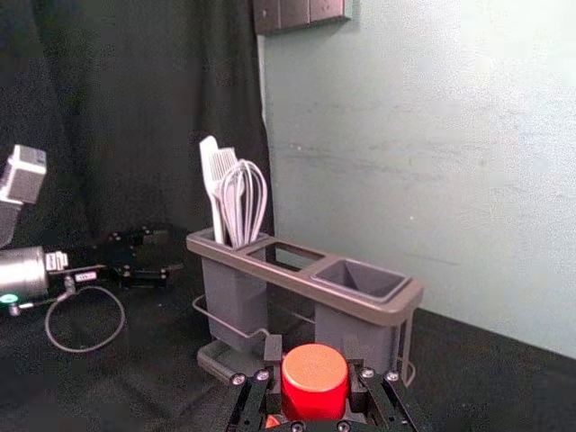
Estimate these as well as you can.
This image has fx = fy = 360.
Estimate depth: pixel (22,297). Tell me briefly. Depth: 387 millimetres.
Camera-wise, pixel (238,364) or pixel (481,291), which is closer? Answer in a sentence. Pixel (238,364) is closer to the camera.
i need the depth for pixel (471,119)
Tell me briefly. 672 millimetres from the camera.
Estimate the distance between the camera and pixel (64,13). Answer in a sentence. The depth is 683 millimetres.
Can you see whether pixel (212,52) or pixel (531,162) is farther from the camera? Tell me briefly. Pixel (212,52), by depth.
